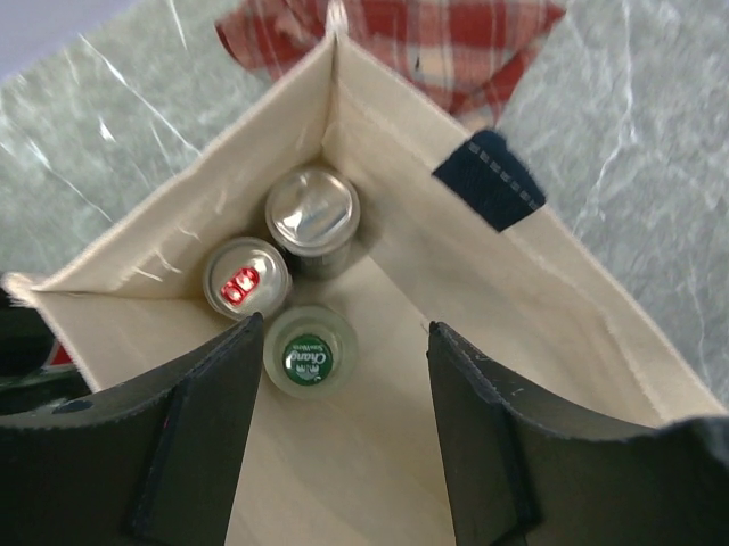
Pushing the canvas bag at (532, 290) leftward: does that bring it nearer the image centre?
Yes
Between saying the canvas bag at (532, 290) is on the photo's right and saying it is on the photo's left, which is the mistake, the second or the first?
The second
